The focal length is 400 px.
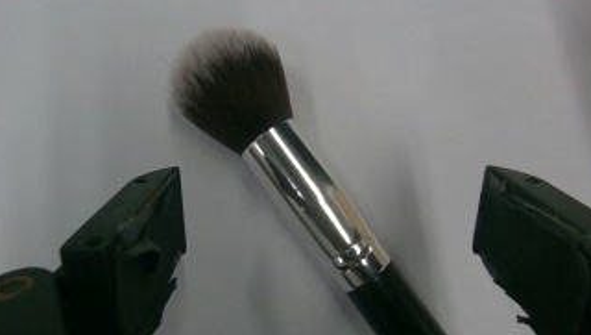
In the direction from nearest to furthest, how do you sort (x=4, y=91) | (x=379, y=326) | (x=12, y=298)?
(x=12, y=298)
(x=379, y=326)
(x=4, y=91)

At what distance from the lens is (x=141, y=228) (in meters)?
0.073

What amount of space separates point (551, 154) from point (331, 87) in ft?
0.254

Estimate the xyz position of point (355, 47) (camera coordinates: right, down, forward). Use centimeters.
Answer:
(2.1, -4.2, 14.2)

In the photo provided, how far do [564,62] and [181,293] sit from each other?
0.152 metres

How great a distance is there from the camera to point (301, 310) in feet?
0.408

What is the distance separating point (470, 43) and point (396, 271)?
0.280 feet

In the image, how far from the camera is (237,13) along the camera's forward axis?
0.473ft

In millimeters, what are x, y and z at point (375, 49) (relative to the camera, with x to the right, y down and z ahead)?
(28, -42, 142)

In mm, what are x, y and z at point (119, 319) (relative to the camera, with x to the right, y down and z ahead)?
(-29, 25, 66)

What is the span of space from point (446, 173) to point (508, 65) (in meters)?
0.046

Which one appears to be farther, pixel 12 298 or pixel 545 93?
pixel 545 93

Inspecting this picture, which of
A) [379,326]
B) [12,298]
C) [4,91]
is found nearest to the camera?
[12,298]

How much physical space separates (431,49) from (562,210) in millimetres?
86

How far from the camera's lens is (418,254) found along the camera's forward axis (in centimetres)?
12.9

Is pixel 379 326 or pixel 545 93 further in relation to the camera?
pixel 545 93

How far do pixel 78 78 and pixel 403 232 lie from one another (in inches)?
4.77

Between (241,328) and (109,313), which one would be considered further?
(241,328)

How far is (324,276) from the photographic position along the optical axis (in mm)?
126

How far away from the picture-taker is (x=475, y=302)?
126 millimetres

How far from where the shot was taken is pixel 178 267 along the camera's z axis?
0.126 meters

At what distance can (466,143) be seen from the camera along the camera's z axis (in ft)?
0.445

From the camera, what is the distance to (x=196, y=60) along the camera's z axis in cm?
11.4
